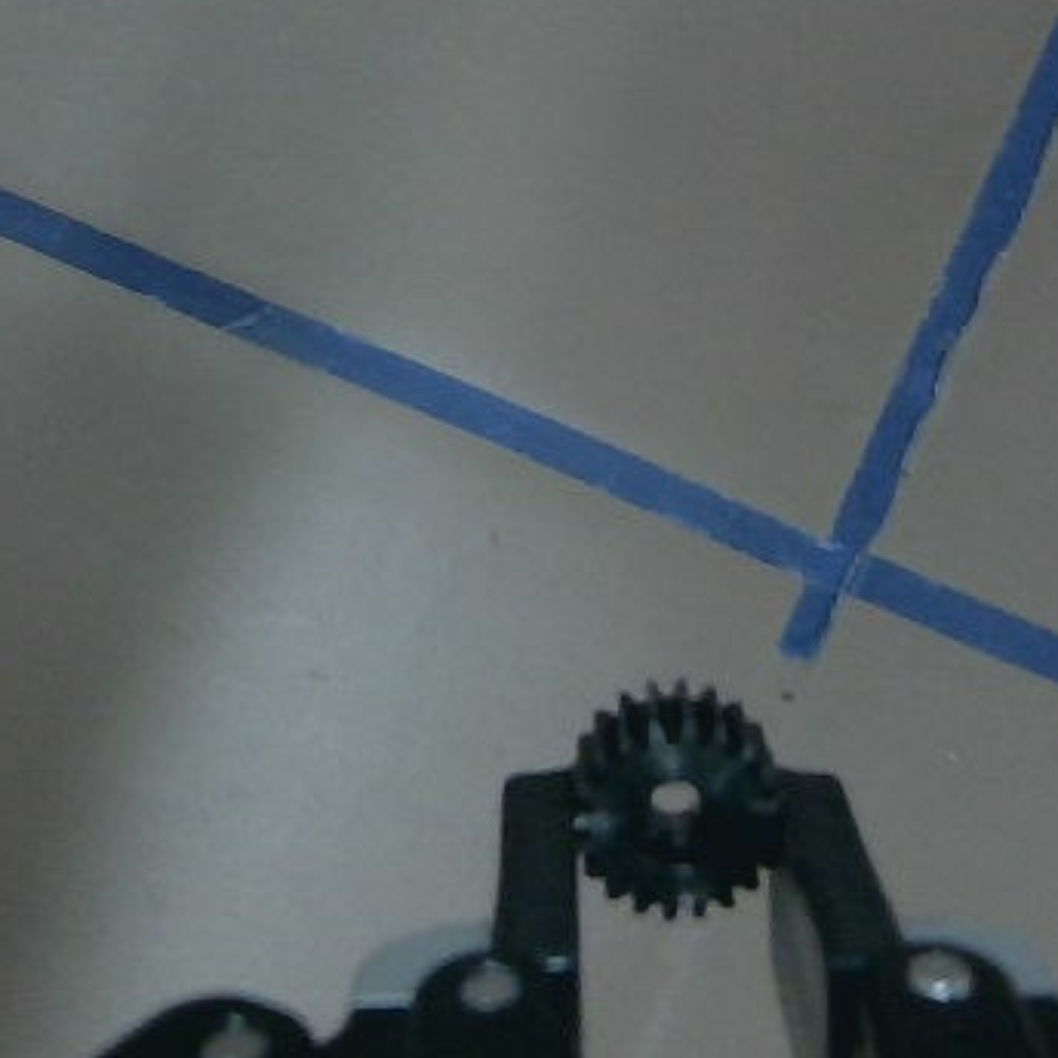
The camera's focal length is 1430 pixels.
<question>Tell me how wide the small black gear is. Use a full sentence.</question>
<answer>The span of the small black gear from edge to edge is 0.8 inches.</answer>
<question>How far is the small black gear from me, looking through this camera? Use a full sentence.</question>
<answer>From the viewpoint of this photo, the small black gear is 5.9 inches away.</answer>
